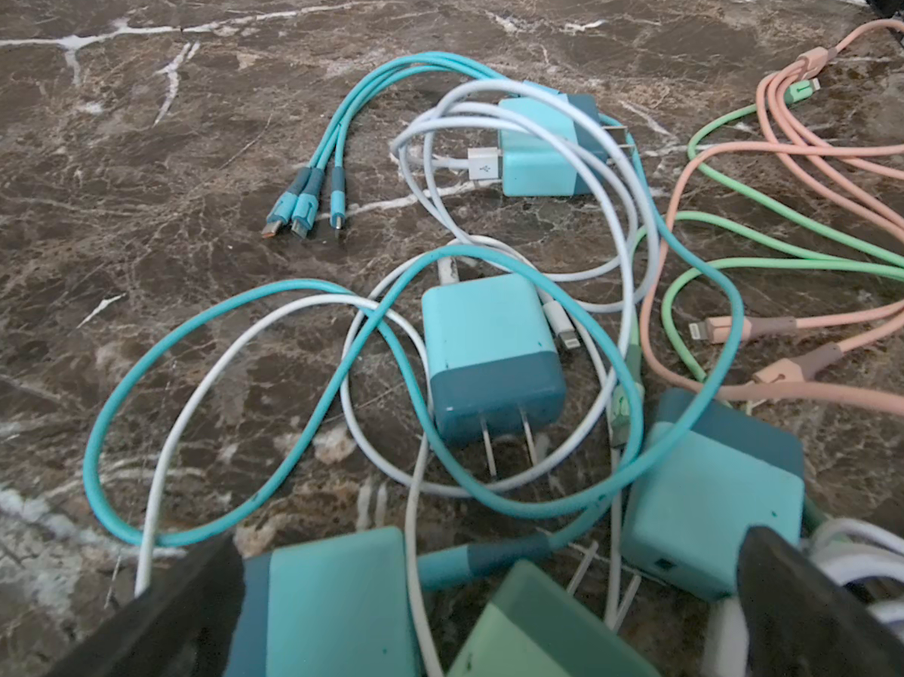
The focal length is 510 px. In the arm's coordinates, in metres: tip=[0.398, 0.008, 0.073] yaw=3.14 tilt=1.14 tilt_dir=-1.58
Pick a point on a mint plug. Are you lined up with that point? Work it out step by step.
Mint plug: pixel (543, 650)
Spot straight below the gripper: (488, 593)
Gap right in the picture ≈ 0.013 m
Gap up in the picture ≈ -0.010 m
Picture right, in the arm's axes = (cos(yaw), sin(yaw)) = (cos(3.14), sin(3.14)) = (-1.000, 0.002)
Picture up, in the arm's axes = (-sin(yaw), cos(yaw)) = (-0.002, -1.000)
Move = gap right · picture right + gap up · picture up = 0.013 · (-1.000, 0.002) + (-0.010) · (-0.002, -1.000) = (-0.013, 0.010) m
Target = tip + move = (0.398, 0.008) + (-0.013, 0.010) = (0.385, 0.018) m
Distance to move = √((-0.013)² + 0.010²) = 0.016 m
Lined up (within 0.02 m)? 0.016 < 0.02, so yes
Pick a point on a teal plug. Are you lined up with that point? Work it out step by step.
Teal plug: pixel (337, 626)
Spot straight below the gripper: (488, 593)
Gap right in the picture ≈ -0.036 m
Gap up in the picture ≈ -0.006 m
Picture right, in the arm's axes = (cos(yaw), sin(yaw)) = (cos(3.14), sin(3.14)) = (-1.000, 0.002)
Picture up, in the arm's axes = (-sin(yaw), cos(yaw)) = (-0.002, -1.000)
Move = gap right · picture right + gap up · picture up = -0.036 · (-1.000, 0.002) + (-0.006) · (-0.002, -1.000) = (0.036, 0.006) m
Target = tip + move = (0.398, 0.008) + (0.036, 0.006) = (0.434, 0.014) m
Distance to move = √(0.036² + 0.006²) = 0.036 m
Lined up (within 0.02 m)? 0.036 ≥ 0.02, so no
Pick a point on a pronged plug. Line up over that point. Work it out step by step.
Pronged plug: pixel (492, 359)
Spot straight below the gripper: (488, 593)
Gap right in the picture ≈ 0.000 m
Gap up in the picture ≈ 0.058 m
Picture right, in the arm's axes = (cos(yaw), sin(yaw)) = (cos(3.14), sin(3.14)) = (-1.000, 0.002)
Picture up, in the arm's axes = (-sin(yaw), cos(yaw)) = (-0.002, -1.000)
Move = gap right · picture right + gap up · picture up = 0.000 · (-1.000, 0.002) + 0.058 · (-0.002, -1.000) = (0.000, -0.058) m
Target = tip + move = (0.398, 0.008) + (0.000, -0.058) = (0.398, -0.050) m
Distance to move = √(0.000² + (-0.058)²) = 0.058 m
Already lined up (within 0.02 m)? 0.058 ≥ 0.02, so no
